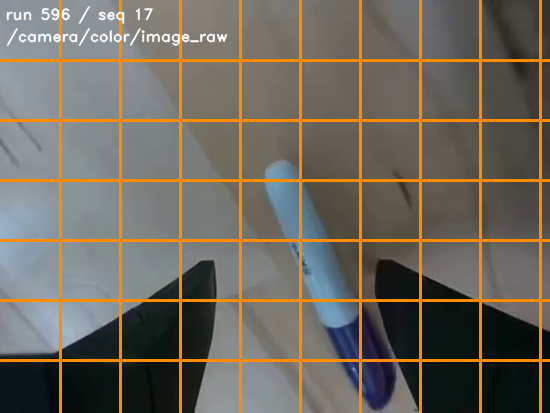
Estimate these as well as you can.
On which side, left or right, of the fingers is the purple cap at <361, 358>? Right.
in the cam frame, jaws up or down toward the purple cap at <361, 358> Down.
